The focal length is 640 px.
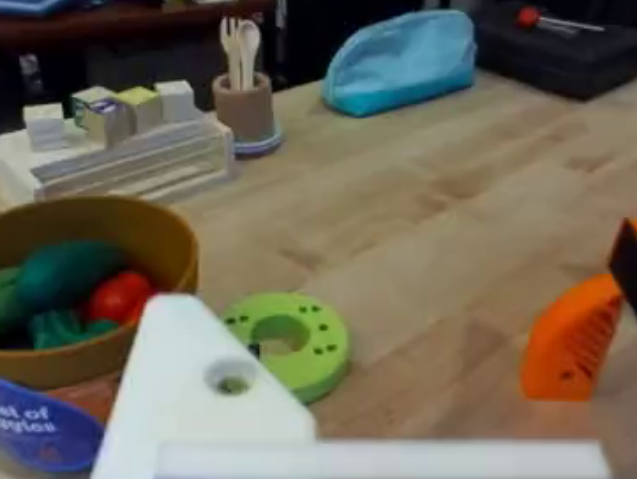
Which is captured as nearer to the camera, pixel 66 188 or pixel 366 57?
pixel 66 188

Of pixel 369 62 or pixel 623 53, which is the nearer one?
pixel 369 62

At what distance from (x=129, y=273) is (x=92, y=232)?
1.47 inches

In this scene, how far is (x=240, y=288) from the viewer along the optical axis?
476mm

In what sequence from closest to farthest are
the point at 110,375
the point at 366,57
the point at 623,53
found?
the point at 110,375 < the point at 366,57 < the point at 623,53

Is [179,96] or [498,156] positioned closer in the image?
[179,96]

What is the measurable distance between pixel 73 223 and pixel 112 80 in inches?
109.87

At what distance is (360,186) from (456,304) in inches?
7.09

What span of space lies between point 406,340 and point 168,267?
16.5 cm

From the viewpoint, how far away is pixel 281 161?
0.648 metres

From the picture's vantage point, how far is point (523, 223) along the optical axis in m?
0.564

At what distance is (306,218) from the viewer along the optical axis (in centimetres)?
56.0

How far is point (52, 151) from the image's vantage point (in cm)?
53.7

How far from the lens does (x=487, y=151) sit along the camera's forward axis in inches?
26.88

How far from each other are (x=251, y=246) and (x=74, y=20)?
1.111 meters

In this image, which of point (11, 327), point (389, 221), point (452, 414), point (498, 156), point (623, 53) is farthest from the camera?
point (623, 53)

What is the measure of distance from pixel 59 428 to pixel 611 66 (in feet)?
2.529

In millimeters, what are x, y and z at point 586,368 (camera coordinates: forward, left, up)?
(383, -158, -76)

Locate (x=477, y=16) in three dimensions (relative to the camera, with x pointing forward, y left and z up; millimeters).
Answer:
(901, -224, 314)

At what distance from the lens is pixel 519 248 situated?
532 millimetres

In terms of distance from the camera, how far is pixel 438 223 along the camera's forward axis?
0.559 meters

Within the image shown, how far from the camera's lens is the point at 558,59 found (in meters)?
0.800

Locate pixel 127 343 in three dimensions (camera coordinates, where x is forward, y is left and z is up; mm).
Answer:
(296, 88, -48)
